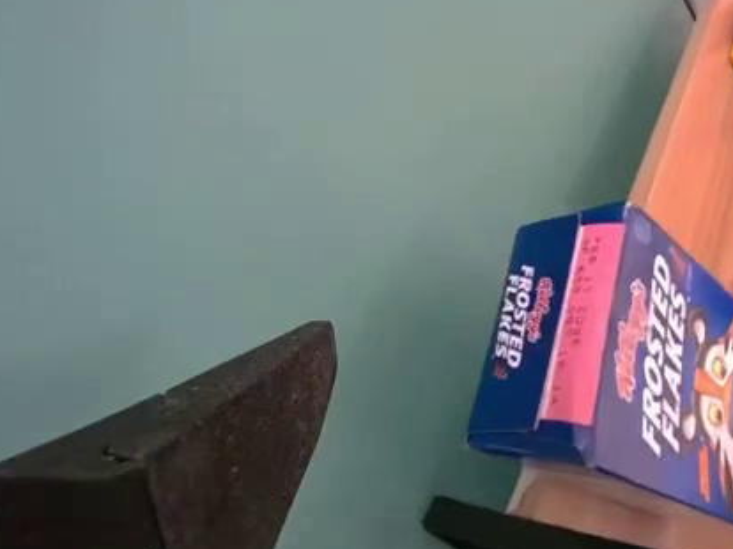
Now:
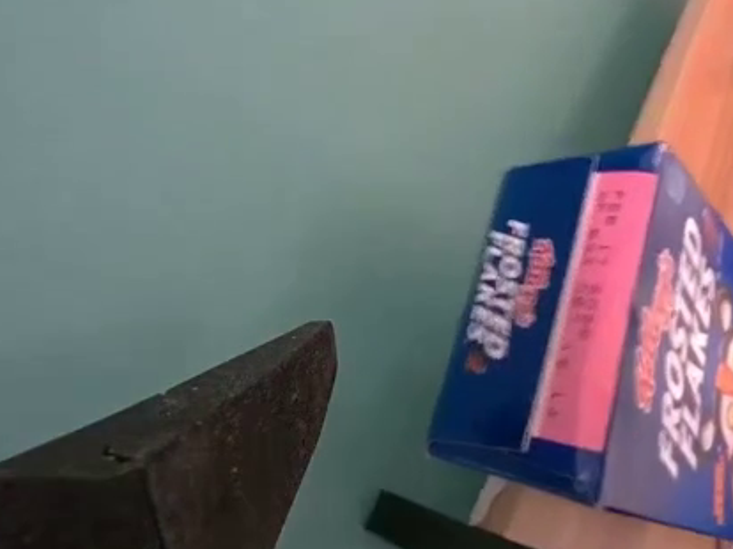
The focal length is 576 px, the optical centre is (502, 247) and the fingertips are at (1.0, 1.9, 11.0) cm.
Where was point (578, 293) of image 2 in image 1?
[570, 313]
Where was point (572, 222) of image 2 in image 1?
[567, 263]
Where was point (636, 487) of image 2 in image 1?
[623, 455]
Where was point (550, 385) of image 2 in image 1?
[552, 381]
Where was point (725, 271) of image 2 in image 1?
[695, 296]
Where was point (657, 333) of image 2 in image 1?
[634, 342]
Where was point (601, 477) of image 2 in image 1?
[593, 444]
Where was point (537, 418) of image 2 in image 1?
[544, 406]
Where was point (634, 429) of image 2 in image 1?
[618, 412]
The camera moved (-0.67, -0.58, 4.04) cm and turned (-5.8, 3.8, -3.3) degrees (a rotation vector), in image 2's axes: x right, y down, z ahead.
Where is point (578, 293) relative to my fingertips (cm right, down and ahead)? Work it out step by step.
Same point in image 1: (570, 313)
Lens distortion: small
Without the rotation = (570, 313) rotated by (5.8, -3.8, 3.3) degrees = (529, 257)
Disparity in x = 529 - 578 = -49 px
Pixels from centre = 529 - 502 = 27 px
Depth = (focal length * move right - pixels from centre * move ahead) / disparity = (576 * (-0.67) - 27 * 4.04) / (-49) = (-385.92 - 109.08) / (-49) = -495 / (-49) = 10.1 cm
Right of the camera = (x - centre x) * depth / focal length = (578 - 502) * 10.1 / 576 = 1.3 cm
Down from the camera = (y - centre y) * depth / focal length = (293 - 247) * 10.1 / 576 = 0.8 cm
Offset = (right, down, depth) - fingertips = (1.3, 0.8, 10.1) - (1.0, 1.9, 11.0) = (0.3, -1.1, -0.9) cm
Between the fingers? maybe
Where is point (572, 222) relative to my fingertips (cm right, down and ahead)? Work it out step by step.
Same point in image 1: (567, 263)
Lens distortion: small
Without the rotation = (567, 263) rotated by (5.8, -3.8, 3.3) degrees = (529, 207)
Disparity in x = 529 - 572 = -43 px
Pixels from centre = 529 - 502 = 27 px
Depth = (focal length * move right - pixels from centre * move ahead) / disparity = (576 * (-0.67) - 27 * 4.04) / (-43) = (-385.92 - 109.08) / (-43) = -495 / (-43) = 11.5 cm
Right of the camera = (x - centre x) * depth / focal length = (572 - 502) * 11.5 / 576 = 1.4 cm
Down from the camera = (y - centre y) * depth / focal length = (222 - 247) * 11.5 / 576 = -0.5 cm
Offset = (right, down, depth) - fingertips = (1.4, -0.5, 11.5) - (1.0, 1.9, 11.0) = (0.4, -2.4, 0.5) cm
Between the fingers? no
